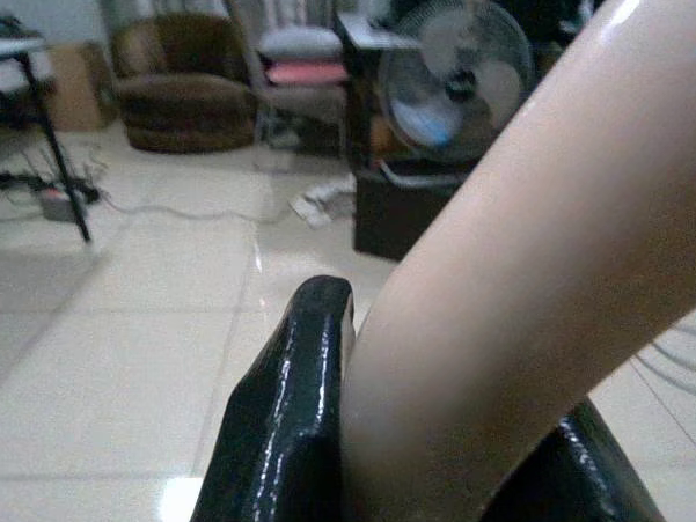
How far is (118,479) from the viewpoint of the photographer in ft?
2.918

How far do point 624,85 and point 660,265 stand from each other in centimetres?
2.0

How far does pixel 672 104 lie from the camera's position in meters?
0.048

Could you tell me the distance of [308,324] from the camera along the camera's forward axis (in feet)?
0.227

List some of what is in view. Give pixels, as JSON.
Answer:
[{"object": "beige dustpan handle", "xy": [537, 257]}]

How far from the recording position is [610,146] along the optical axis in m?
0.050

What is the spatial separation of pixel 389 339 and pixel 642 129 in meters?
0.036

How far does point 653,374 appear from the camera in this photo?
106.2 cm

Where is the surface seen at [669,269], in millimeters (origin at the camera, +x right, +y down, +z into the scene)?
(35, 1, 51)

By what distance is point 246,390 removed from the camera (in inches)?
2.36

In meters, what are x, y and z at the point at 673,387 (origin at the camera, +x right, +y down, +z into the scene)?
(0.719, 0.279, 1.034)

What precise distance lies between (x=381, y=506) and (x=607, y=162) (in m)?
0.049

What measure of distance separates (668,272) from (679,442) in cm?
114.0

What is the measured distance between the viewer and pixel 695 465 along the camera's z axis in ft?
2.954

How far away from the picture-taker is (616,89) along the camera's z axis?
0.051 metres
